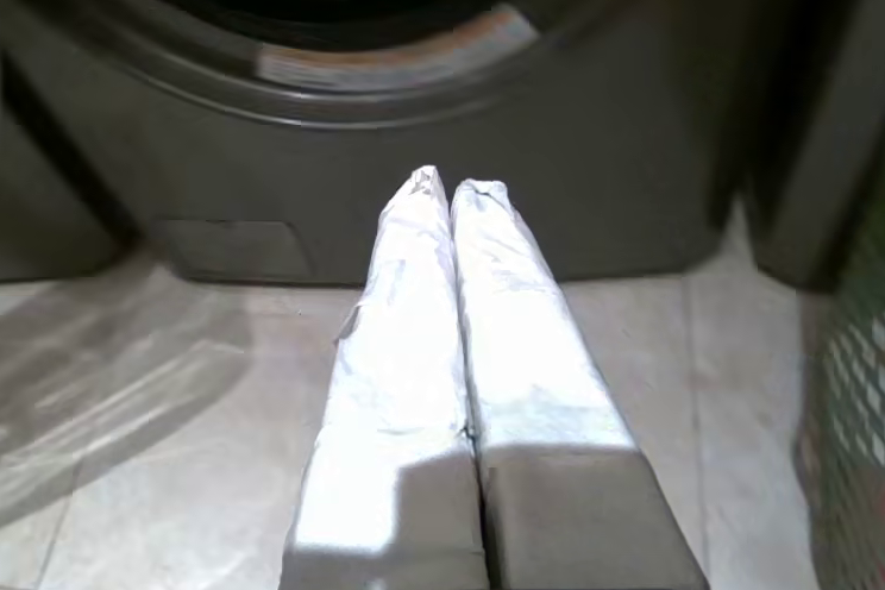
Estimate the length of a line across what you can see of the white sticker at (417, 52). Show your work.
Real size ≈ 24.2 cm
Edge pixels: (264, 79), (537, 32)
Apparent size = √((537 − 264)² + (79 − 32)²) = 277 px
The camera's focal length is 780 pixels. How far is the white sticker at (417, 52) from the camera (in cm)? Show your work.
Depth = focal length × real size ÷ apparent size = 780 × 24.2 ÷ 277 = 68.1 cm
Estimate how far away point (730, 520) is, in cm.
72.3
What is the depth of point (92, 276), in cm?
103.6
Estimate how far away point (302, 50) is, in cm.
67.2
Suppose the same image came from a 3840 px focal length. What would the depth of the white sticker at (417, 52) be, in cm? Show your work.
Depth = focal length × real size ÷ apparent size = 3840 × 24.2 ÷ 277 = 335.5 cm
